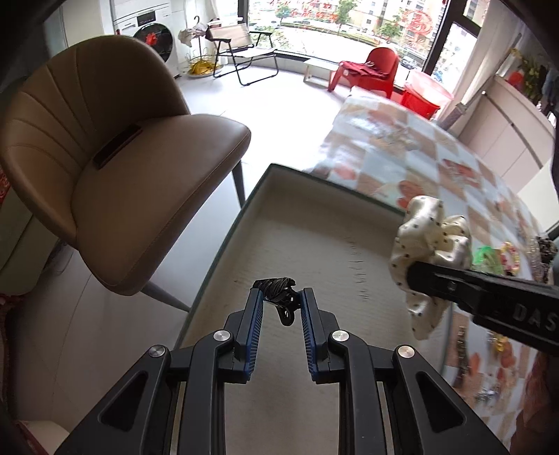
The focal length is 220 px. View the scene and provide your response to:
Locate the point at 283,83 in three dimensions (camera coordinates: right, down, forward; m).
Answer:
(0.009, -1.298, 1.463)

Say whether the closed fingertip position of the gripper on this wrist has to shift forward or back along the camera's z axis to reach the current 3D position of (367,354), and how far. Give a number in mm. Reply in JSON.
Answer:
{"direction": "back", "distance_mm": 65}

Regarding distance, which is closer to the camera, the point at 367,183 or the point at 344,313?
the point at 344,313

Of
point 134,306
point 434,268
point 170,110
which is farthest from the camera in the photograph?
point 134,306

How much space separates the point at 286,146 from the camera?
1.086 meters

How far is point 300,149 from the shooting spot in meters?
1.083

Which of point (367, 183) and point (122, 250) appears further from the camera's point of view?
point (122, 250)

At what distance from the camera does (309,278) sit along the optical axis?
182mm

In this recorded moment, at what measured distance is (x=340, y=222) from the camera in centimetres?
20.8

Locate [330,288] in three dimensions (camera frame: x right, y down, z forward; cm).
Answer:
(4.2, 4.2, 17.9)

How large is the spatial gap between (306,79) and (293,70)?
27.2cm

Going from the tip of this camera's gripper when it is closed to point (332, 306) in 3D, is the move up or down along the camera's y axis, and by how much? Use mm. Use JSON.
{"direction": "down", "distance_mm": 22}

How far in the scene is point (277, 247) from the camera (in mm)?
192

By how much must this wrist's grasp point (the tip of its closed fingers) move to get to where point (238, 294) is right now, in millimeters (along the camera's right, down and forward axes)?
(-36, 11, 41)

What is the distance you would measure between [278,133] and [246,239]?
1116mm

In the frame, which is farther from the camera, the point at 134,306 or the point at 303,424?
the point at 134,306

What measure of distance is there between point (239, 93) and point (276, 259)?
1.636 meters

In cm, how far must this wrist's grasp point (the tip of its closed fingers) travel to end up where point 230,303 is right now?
5.8

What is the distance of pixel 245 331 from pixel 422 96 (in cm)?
176.9

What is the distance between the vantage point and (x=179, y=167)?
1.287 ft

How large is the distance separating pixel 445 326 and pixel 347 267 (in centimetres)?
11.5

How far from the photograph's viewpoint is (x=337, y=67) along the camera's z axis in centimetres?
134.7

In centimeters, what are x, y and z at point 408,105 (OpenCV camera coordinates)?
(94.8, -100.3, 117.7)

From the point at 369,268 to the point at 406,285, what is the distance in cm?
6.7

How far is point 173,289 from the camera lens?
2.320 feet

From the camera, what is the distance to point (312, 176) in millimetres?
195

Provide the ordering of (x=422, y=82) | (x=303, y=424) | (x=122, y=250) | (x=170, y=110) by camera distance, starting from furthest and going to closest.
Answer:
(x=422, y=82) > (x=170, y=110) > (x=122, y=250) > (x=303, y=424)
